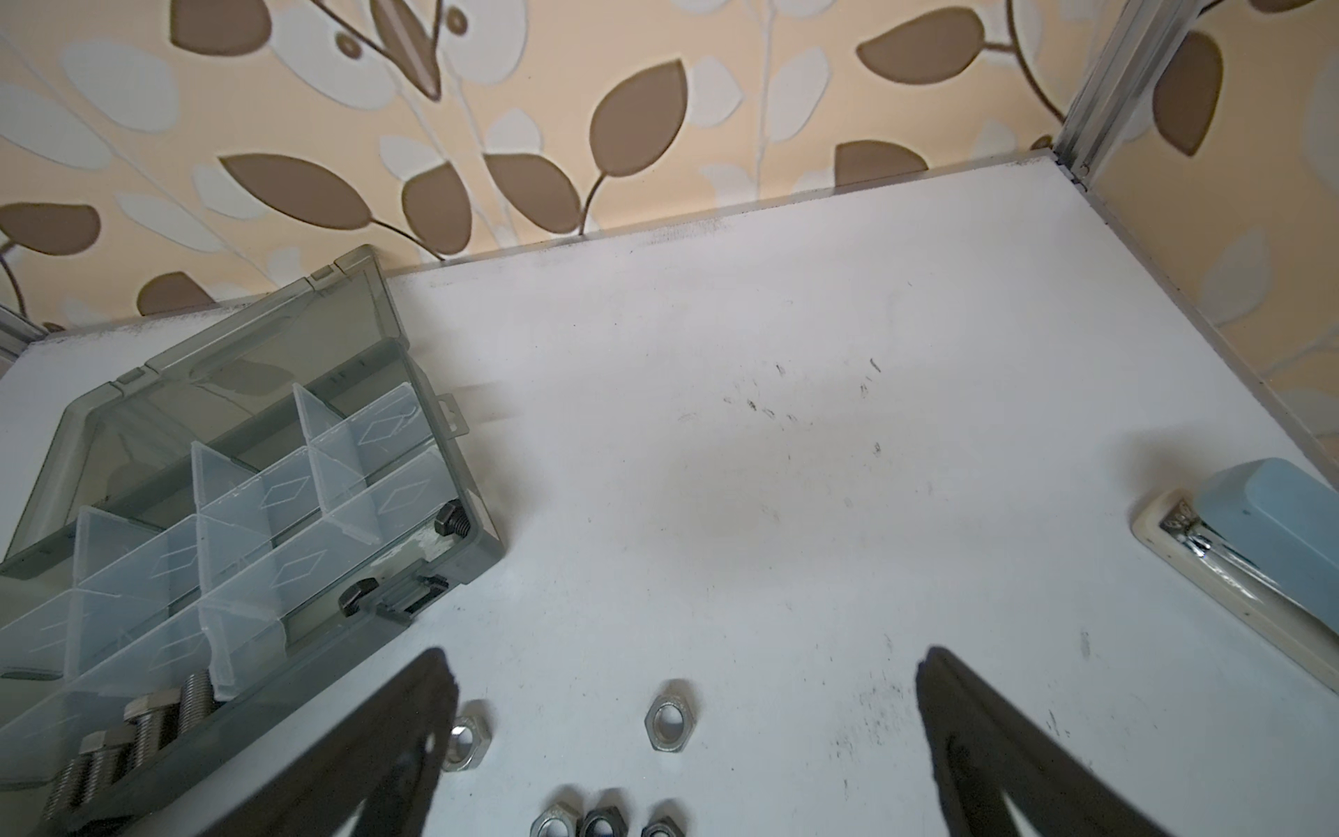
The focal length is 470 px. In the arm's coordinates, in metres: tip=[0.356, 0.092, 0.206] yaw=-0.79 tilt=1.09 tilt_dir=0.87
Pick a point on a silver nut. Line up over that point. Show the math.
Silver nut: pixel (671, 713)
Going straight down, the gripper lands at: (738, 733)
Offset right in the picture ≈ -0.036 m
Offset up in the picture ≈ 0.009 m
Picture right, in the arm's axes = (cos(yaw), sin(yaw)) = (cos(-0.79), sin(-0.79)) = (0.704, -0.710)
Picture up, in the arm's axes = (-sin(yaw), cos(yaw)) = (0.710, 0.704)
Move = offset right * picture right + offset up * picture up = -0.036 * (0.704, -0.710) + 0.009 * (0.710, 0.704) = (-0.019, 0.032) m
Goal = tip + move = (0.356, 0.092) + (-0.019, 0.032) = (0.337, 0.124) m
Distance to move = sqrt((-0.019)^2 + 0.032^2) = 0.037 m
Lined up before the move (within 0.02 m)? 0.037 >= 0.02, so no
